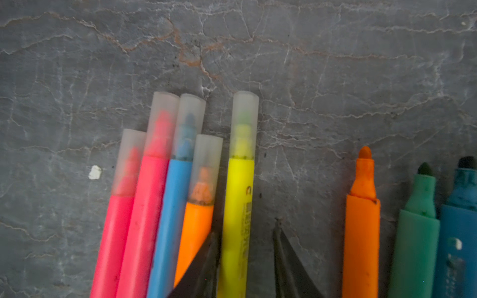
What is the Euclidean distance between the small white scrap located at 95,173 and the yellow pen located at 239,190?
about 3.8 inches
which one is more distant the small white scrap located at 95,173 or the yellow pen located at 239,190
the small white scrap
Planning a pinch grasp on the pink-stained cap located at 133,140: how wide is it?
about 0.5 inches
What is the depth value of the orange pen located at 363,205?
about 3.4 inches
